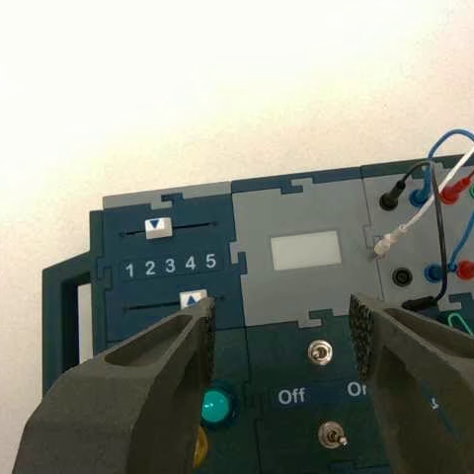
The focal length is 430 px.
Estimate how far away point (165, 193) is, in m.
0.331
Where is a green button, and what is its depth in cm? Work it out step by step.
Pixel: (216, 410)
Edges: (216, 389), (216, 423)
Span in the image = 423 − 389 = 34 px
True span ≈ 2.1 cm
Depth = focal length × true span / span in the image = 430 × 2.1 / 34 = 26.6 cm
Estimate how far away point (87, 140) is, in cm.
44.4
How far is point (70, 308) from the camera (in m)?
0.312
